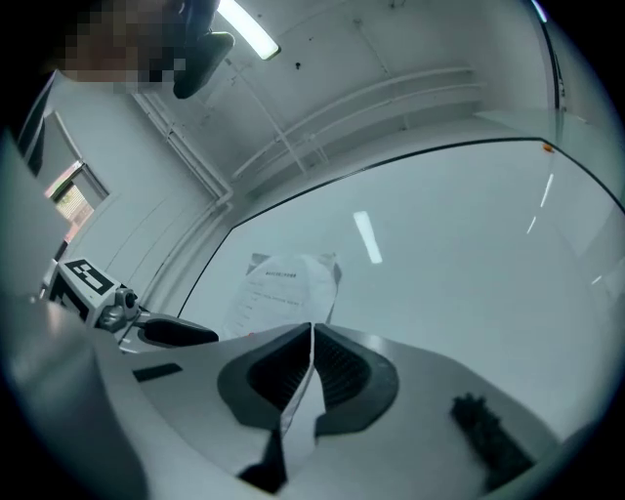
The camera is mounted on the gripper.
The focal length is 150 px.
**depth of the spot at (237, 235)
Answer in m.**
Approximately 0.524 m

**Need depth of the spot at (399, 208) from the camera. Answer in m.**
Approximately 0.200 m

**distance from camera to the spot at (260, 128), in m?**
Approximately 1.787 m

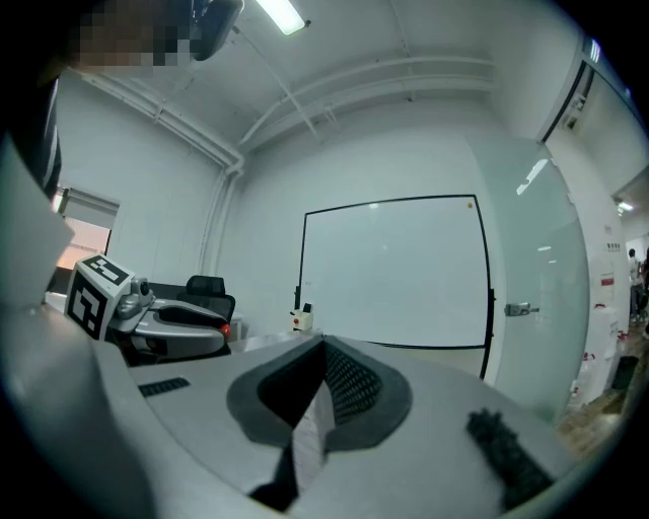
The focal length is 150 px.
**depth of the bare whiteboard at (394, 268)
Answer in m.**
Approximately 0.842 m

**Need depth of the spot at (305, 326) from the camera. Answer in m.**
Approximately 0.945 m

**distance from camera to the spot at (201, 184), in m?**
Approximately 1.624 m

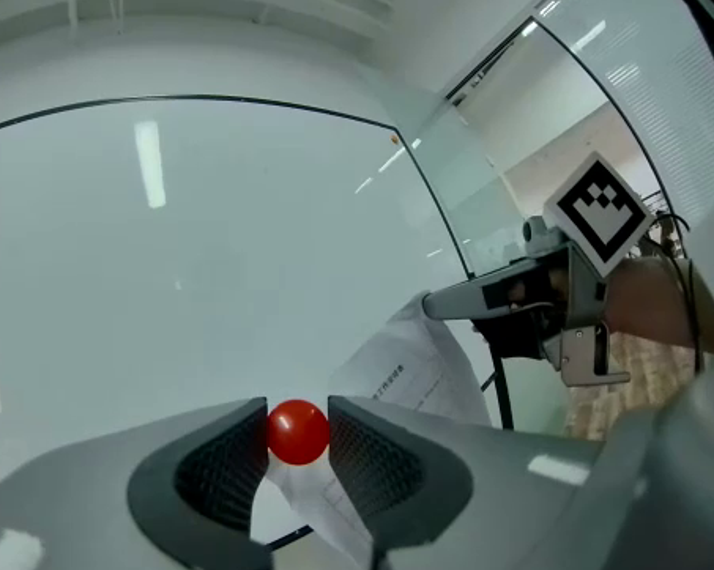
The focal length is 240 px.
**depth of the small red ball at (298, 429)
Answer in m.**
Approximately 0.096 m

**Need depth of the spot at (128, 155) from the camera. Answer in m.**
Approximately 0.263 m

**distance from camera to the spot at (174, 255), in m?**
Approximately 0.282 m

